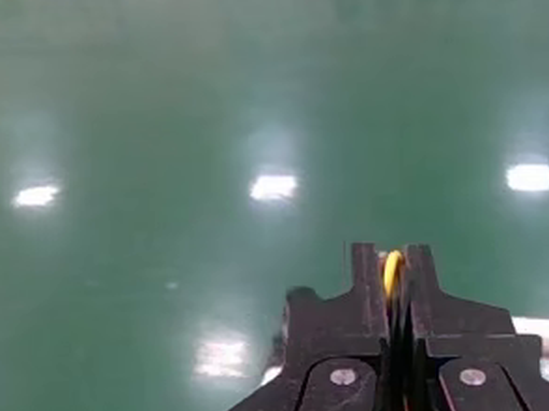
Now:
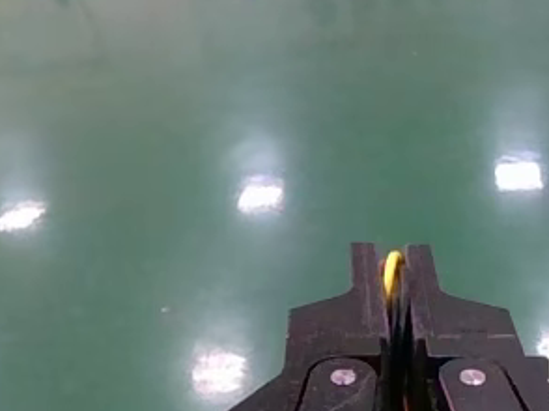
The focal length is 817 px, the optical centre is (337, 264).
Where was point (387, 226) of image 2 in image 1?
[393, 219]
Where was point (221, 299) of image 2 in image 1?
[228, 279]
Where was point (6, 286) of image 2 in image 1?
[24, 258]
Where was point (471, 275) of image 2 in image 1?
[472, 269]
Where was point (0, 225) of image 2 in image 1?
[20, 200]
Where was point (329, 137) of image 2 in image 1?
[343, 130]
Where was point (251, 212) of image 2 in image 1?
[262, 198]
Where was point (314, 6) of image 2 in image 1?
[336, 2]
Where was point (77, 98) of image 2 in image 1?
[100, 80]
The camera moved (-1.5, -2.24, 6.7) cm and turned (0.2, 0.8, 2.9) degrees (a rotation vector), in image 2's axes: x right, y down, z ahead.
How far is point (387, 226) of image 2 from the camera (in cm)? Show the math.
Match in image 1: (393, 219)
Lens distortion: small
Without the rotation = (393, 219) rotated by (-0.2, -0.8, -2.9) degrees = (379, 219)
Shift in x = 379 - 387 = -8 px, too small to triangulate
Estimated depth ≈ 209.7 cm
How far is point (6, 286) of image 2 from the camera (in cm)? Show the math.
Match in image 1: (24, 258)
Lens distortion: small
Without the rotation = (24, 258) rotated by (-0.2, -0.8, -2.9) degrees = (11, 277)
Shift in y = 277 - 286 = -9 px, too small to triangulate
Estimated depth ≈ 201.7 cm
